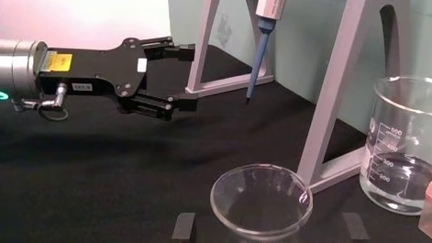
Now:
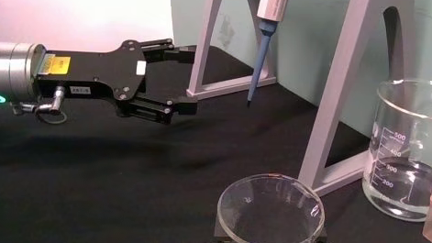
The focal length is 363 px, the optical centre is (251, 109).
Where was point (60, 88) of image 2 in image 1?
[62, 85]
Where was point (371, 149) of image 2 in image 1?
[368, 145]
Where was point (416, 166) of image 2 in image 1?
[412, 161]
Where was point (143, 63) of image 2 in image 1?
[144, 61]
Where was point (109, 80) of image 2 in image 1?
[111, 77]
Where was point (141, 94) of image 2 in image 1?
[142, 91]
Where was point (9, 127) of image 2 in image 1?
[9, 124]
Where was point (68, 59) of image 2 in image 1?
[70, 56]
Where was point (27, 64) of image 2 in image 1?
[30, 61]
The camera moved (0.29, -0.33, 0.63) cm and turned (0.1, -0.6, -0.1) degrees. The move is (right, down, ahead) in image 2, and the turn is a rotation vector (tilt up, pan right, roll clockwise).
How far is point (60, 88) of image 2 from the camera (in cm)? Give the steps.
Match in image 1: (62, 85)
Lens distortion: small
Without the rotation = (62, 85) rotated by (-0.1, 0.6, 0.1) degrees = (67, 85)
Parallax in x = 67 - 60 = 7 px, too small to triangulate
Estimated depth ~ 33.4 cm
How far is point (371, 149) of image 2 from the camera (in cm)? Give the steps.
Match in image 1: (368, 145)
Lens distortion: small
Without the rotation = (368, 145) rotated by (-0.1, 0.6, 0.1) degrees = (372, 146)
Parallax in y = 146 - 149 = -3 px, too small to triangulate
Estimated depth ~ 36.0 cm
